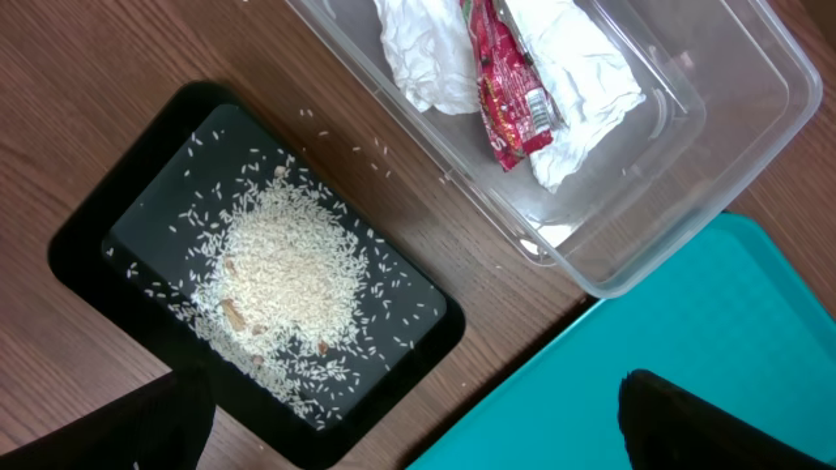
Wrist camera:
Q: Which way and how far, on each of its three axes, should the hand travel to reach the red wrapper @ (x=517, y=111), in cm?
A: 7.4 cm right, 1.6 cm up and 25.6 cm forward
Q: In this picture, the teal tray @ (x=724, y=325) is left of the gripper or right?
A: right
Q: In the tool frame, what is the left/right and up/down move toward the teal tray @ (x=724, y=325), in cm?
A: 27.8 cm right and 17.0 cm down
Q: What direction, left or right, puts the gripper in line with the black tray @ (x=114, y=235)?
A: left
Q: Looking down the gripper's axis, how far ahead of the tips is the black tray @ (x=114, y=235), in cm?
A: 23.4 cm
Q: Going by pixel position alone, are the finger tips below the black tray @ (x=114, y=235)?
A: yep
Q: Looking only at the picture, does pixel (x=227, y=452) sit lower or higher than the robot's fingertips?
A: lower
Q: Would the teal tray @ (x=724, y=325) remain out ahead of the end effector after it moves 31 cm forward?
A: nope
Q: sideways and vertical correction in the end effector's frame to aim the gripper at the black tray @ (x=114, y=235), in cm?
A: 24.7 cm left and 7.7 cm down
